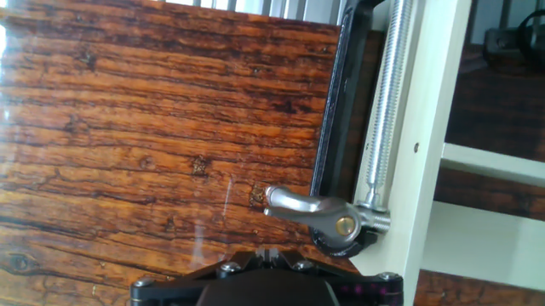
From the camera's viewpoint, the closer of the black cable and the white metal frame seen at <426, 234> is the white metal frame.
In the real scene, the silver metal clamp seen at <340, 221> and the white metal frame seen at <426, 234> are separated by 6.8 cm, point to point.
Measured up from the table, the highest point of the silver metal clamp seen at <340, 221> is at 18.1 cm.
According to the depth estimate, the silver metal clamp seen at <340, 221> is 27.5 cm from the camera.
